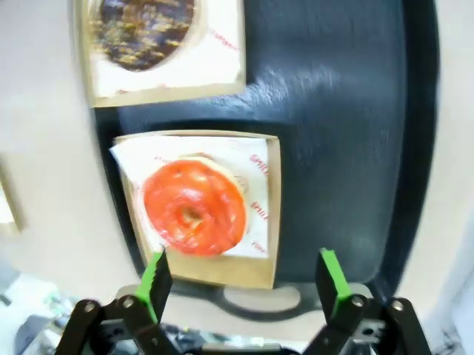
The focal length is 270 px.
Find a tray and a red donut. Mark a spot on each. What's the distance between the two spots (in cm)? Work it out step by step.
Tray: pixel (333, 110), depth ~ 19.6 cm
Red donut: pixel (195, 208), depth ~ 21.6 cm
Difference across the image ~ 13.4 cm
Depth difference = 21.6 - 19.6 = 2.0 cm
Straight-line distance = sqrt(difference across the image**2 + depth difference**2) = sqrt(13.4**2 + 2.0**2) = 13.5 cm
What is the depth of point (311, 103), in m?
0.20
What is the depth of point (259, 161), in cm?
19.8
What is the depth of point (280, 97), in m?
0.20
